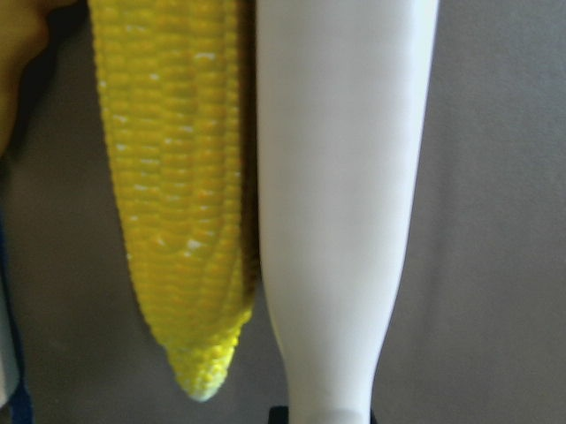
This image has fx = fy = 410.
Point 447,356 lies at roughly 18.1 centimeters from the camera.
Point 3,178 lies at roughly 15.3 centimeters from the camera.
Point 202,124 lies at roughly 9.8 centimeters from the camera.
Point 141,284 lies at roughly 11.8 centimeters from the camera.
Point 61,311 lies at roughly 16.8 centimeters from the camera.
